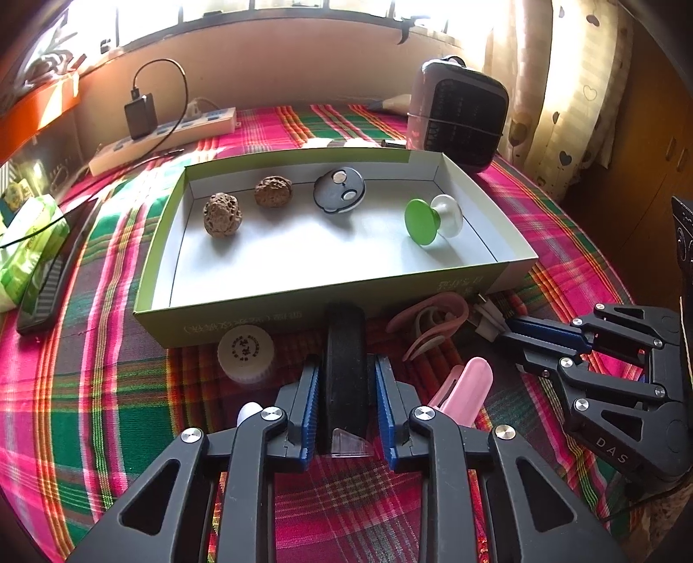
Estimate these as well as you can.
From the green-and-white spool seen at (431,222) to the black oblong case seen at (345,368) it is 11.8 centimeters.
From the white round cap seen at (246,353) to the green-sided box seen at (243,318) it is 1.7 centimeters.
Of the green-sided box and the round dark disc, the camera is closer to the green-sided box.
